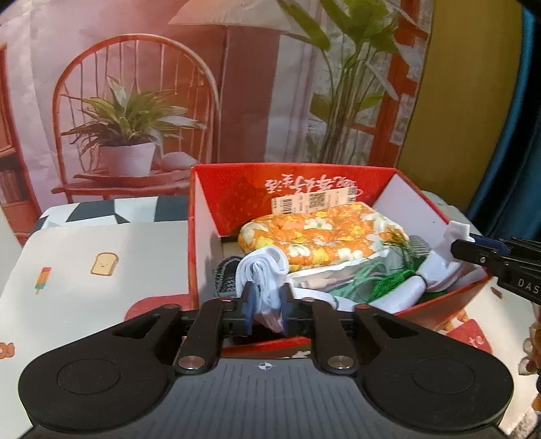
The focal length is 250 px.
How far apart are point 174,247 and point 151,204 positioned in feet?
0.42

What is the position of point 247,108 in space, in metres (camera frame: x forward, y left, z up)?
(0.488, 0.036, 0.248)

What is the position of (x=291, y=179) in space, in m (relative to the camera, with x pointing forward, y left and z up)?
(0.316, -0.033, 0.060)

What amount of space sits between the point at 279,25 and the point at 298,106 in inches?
7.38

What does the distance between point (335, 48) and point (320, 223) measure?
39.9 cm

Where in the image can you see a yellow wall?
(467,84)

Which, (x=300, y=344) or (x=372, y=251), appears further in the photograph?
(x=372, y=251)

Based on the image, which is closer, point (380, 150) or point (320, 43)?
point (320, 43)

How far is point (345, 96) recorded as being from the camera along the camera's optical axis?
0.50 metres

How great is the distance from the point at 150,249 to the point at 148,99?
1.019 feet

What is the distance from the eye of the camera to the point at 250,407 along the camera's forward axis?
0.04 m

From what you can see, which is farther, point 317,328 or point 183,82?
point 183,82

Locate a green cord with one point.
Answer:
(389, 280)

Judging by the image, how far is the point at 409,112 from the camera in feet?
1.76

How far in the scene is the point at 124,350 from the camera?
58 millimetres

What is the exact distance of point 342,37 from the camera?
1.326 feet

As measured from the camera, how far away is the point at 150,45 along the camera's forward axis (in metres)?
0.35

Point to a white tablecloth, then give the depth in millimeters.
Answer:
(85,263), 298 millimeters

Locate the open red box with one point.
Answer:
(203, 216)

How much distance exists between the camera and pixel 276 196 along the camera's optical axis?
1.072 feet

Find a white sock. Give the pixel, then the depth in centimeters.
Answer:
(262, 270), 14.5 centimeters

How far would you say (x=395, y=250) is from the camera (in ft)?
0.81
